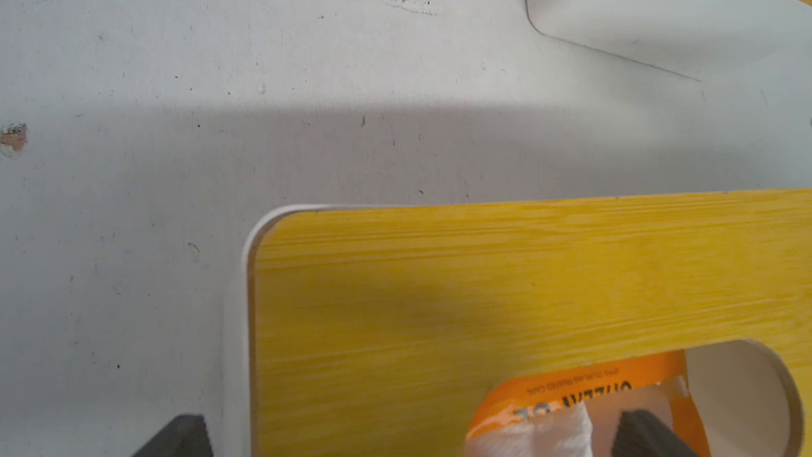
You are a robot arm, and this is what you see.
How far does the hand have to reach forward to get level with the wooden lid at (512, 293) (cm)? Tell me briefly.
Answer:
Looks like 4.1 cm.
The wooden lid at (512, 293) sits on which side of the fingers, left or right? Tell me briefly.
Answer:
Right, that's it.
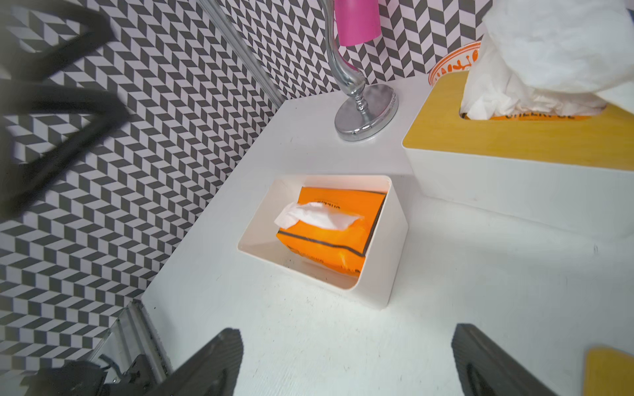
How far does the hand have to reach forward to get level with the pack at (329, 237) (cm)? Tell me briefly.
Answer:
Looks like 16.1 cm.
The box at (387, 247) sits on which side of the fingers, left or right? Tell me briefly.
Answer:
Right, that's it.
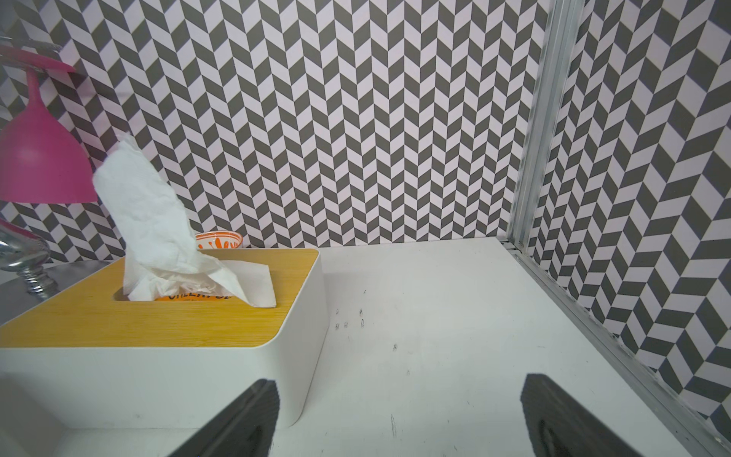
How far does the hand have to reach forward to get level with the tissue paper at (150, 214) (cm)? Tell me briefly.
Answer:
Looks like 9.3 cm.
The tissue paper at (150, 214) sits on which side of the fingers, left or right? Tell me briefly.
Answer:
Left, that's it.
